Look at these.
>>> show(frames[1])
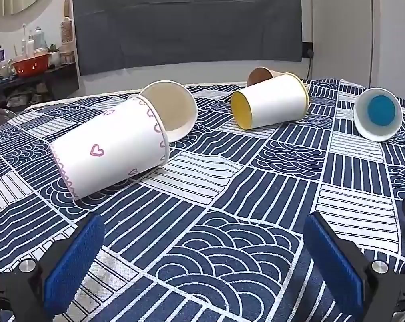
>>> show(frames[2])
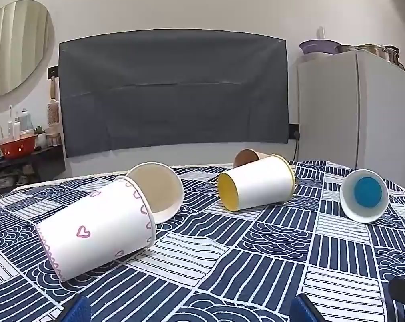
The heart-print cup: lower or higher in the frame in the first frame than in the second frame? Higher.
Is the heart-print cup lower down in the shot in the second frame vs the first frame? Yes.
